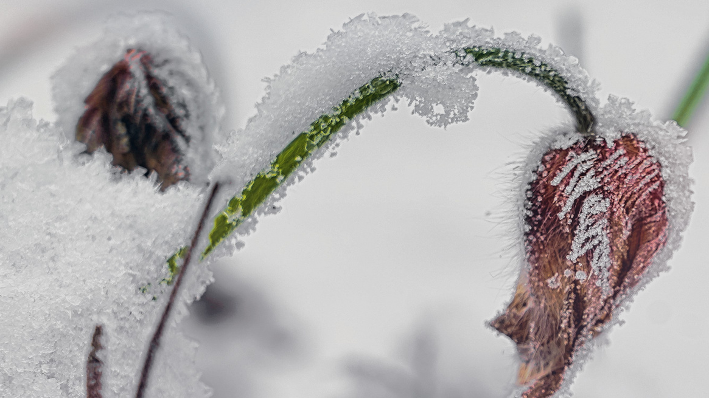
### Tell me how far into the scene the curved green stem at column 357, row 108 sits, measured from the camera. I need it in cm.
8.7 cm

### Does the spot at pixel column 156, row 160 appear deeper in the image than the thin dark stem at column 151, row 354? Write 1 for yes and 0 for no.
1

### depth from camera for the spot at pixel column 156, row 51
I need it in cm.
12.8 cm

